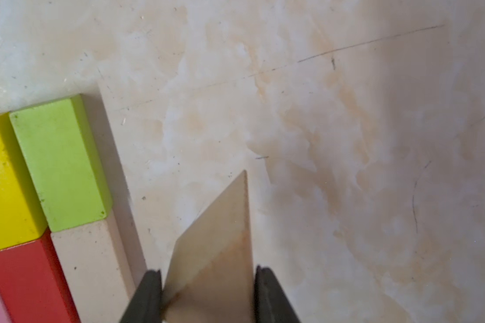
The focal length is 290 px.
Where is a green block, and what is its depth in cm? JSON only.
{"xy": [53, 131], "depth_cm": 14.1}
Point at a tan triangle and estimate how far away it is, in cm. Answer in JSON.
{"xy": [207, 293], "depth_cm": 8.3}
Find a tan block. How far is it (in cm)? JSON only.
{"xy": [88, 246], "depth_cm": 15.7}
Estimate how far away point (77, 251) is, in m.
0.156
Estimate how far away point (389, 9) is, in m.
0.163
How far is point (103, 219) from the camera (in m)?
0.155
